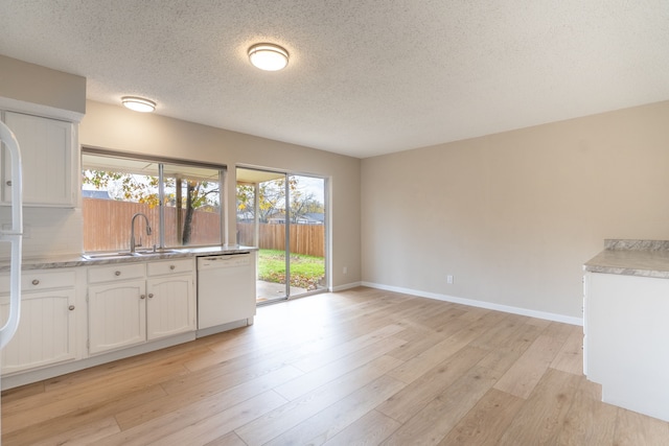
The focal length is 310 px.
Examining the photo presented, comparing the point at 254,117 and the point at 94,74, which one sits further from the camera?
the point at 254,117

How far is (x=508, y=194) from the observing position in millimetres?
4137

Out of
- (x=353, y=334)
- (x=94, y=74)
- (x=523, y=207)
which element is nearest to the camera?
(x=94, y=74)

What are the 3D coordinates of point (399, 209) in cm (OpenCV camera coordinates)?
(114, -24, 532)

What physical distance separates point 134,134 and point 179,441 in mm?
3052

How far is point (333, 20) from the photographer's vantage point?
6.25 feet

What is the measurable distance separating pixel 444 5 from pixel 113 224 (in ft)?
11.9

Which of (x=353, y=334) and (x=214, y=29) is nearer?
(x=214, y=29)

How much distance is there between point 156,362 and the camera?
8.96ft

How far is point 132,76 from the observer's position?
103 inches

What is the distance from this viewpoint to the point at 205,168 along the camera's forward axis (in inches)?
156

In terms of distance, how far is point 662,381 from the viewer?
1852 millimetres

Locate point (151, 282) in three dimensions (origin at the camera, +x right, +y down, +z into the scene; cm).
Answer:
(-175, 57, 293)

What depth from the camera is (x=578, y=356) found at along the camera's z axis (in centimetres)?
280

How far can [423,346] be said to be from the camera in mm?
3061

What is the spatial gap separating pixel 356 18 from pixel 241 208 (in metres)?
3.05

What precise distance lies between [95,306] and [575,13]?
4085 millimetres

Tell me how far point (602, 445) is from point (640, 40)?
2.60 m

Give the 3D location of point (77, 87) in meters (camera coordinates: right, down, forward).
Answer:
(-2.19, -1.16, 2.61)

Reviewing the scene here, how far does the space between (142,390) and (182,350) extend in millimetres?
717

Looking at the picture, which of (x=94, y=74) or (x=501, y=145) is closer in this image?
(x=94, y=74)

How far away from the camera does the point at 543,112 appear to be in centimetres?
345

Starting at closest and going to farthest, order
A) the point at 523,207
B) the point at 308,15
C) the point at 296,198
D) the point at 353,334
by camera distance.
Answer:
the point at 308,15 < the point at 353,334 < the point at 523,207 < the point at 296,198
